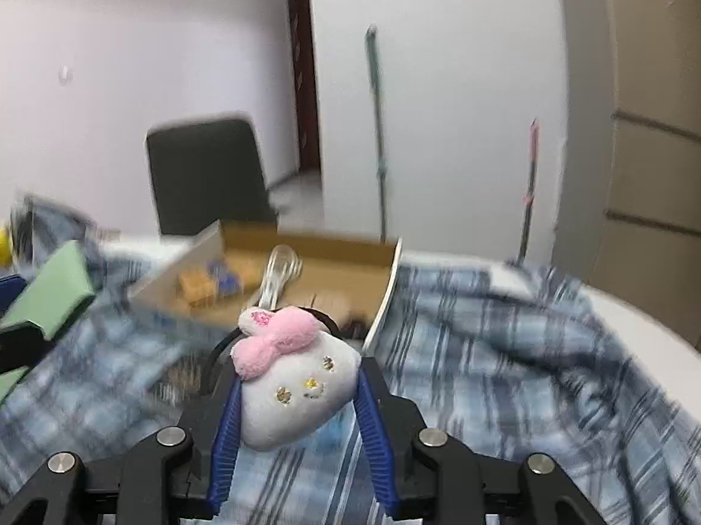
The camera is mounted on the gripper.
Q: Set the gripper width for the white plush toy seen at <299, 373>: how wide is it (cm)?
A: 3.5 centimetres
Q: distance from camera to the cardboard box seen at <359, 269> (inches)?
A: 17.2 inches
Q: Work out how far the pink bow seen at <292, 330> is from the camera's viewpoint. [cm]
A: 10.7 centimetres
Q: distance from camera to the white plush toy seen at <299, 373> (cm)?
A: 10.3 centimetres
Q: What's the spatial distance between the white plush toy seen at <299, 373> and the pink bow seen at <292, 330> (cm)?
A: 1.3 centimetres
